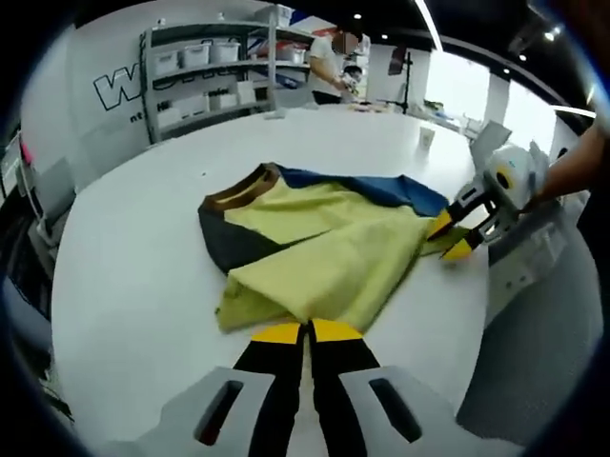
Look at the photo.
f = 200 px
[INFO] camera-nearest of the paper cup at (426, 136) and the brown collar at (238, 190): brown collar
[INFO] true distance the paper cup at (426, 136) to the yellow garment at (324, 252) (mm): 771
[INFO] the yellow garment at (324, 252) depth (mm): 168
[INFO] point (339, 307) depth (from camera) (mm): 144
